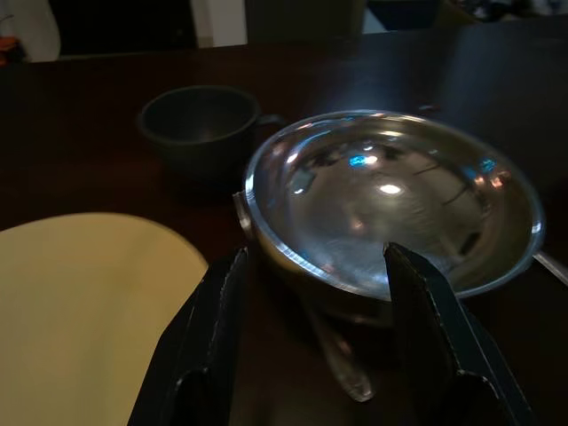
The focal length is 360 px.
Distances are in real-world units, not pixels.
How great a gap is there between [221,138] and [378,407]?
20.4 cm

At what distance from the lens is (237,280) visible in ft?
0.292

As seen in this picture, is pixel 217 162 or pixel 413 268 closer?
pixel 413 268

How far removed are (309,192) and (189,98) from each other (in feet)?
0.530

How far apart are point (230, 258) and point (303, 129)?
0.196 metres

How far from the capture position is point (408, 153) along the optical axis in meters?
0.275

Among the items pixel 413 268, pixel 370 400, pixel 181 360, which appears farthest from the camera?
pixel 370 400

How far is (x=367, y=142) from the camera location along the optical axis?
0.925ft

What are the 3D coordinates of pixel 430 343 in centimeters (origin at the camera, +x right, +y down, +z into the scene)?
(2.9, 2.7, 7.4)

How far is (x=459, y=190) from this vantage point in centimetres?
25.4

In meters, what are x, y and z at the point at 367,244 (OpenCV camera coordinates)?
(0.054, 0.023, 0.242)

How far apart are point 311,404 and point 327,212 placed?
0.395ft

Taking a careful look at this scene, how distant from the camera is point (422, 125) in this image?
0.274 metres

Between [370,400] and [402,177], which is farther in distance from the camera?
[402,177]

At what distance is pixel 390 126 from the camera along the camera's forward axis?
280 millimetres

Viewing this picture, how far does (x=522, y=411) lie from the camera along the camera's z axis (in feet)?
0.195

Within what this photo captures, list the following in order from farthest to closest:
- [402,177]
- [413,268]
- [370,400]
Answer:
[402,177], [370,400], [413,268]

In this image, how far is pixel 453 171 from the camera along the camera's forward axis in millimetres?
261

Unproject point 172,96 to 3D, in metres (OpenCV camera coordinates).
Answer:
(-0.105, -0.104, 0.330)

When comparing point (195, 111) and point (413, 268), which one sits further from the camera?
point (195, 111)

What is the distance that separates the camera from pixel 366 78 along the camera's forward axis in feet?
1.681

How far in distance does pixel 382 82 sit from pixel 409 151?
266 millimetres
